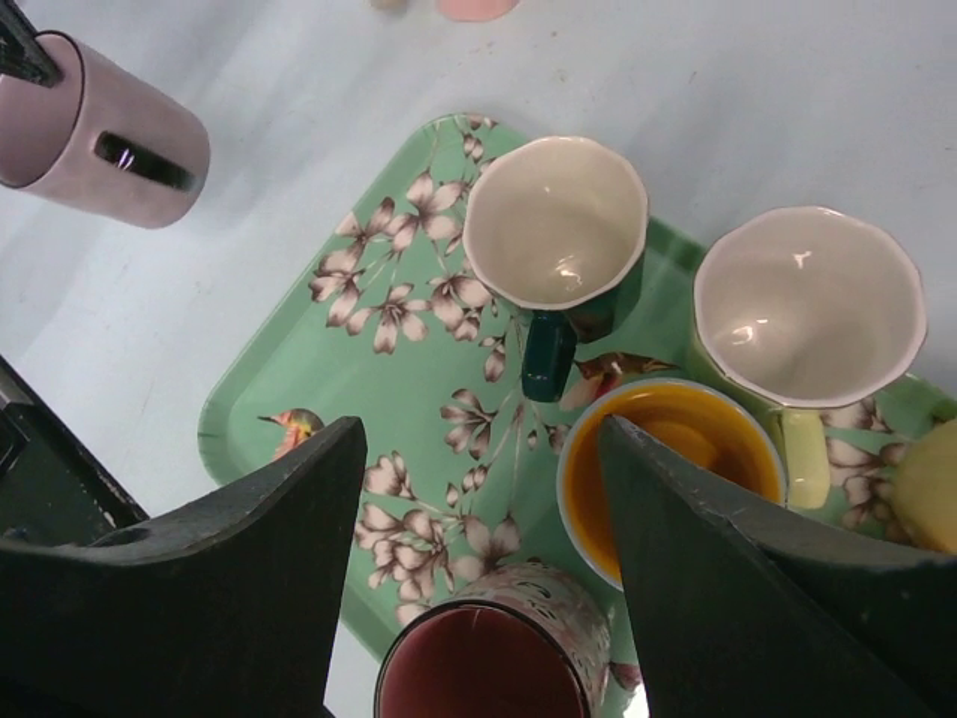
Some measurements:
Input: If the image gets a direction arrow showing which way the gripper must move to reach the mauve mug seen at (97, 142), does it point left or right?
Output: left
Input: To close up the packing gap between the gripper and the mauve mug seen at (97, 142), which direction should the mauve mug seen at (97, 142) be pushed, as seen from the camera, left or right?
Output: right
